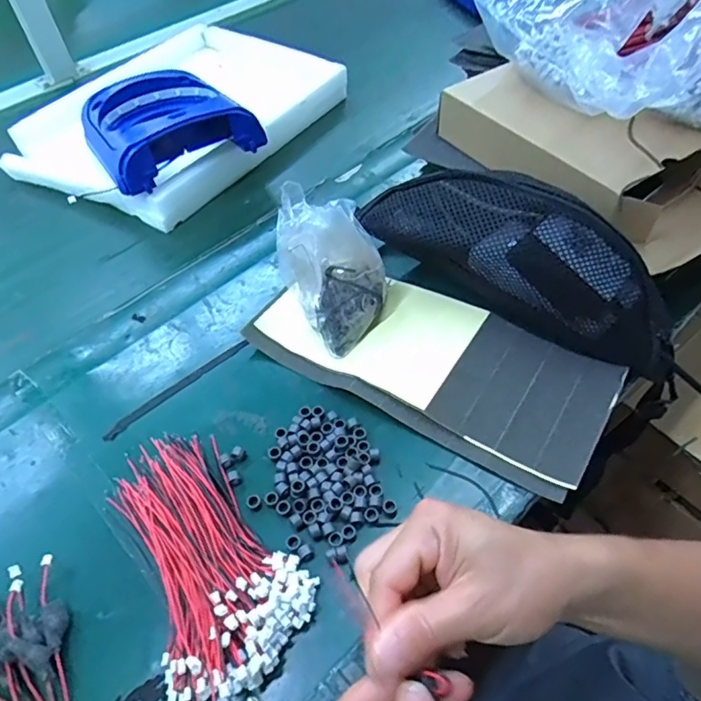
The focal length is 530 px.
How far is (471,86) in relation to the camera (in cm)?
53.7

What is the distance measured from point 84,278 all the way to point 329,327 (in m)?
0.300

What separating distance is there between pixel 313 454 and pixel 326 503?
0.040 m

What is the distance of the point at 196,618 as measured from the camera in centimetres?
32.6

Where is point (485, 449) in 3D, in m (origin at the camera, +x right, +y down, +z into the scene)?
(0.101, 0.074, 0.396)

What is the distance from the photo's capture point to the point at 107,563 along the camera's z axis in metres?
0.371

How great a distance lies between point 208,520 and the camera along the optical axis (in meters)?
0.366

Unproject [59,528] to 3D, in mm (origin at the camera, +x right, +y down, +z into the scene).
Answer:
(-213, 130, 387)

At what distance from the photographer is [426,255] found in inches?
18.81

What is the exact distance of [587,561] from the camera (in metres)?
0.264

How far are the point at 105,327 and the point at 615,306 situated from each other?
1.480 feet

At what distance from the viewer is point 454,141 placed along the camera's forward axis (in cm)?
56.7

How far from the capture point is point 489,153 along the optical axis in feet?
1.748

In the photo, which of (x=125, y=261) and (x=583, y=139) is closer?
(x=583, y=139)

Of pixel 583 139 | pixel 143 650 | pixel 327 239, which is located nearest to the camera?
pixel 143 650

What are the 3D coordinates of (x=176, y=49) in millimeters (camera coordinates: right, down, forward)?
(-262, -454, 797)

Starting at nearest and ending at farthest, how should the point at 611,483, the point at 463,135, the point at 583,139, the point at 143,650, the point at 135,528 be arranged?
the point at 143,650 → the point at 135,528 → the point at 583,139 → the point at 463,135 → the point at 611,483

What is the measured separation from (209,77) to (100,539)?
25.94 inches

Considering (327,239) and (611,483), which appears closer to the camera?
(327,239)

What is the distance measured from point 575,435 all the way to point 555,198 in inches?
7.23

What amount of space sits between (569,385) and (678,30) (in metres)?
0.262

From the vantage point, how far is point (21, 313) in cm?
54.1

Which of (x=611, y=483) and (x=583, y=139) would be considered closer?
(x=583, y=139)
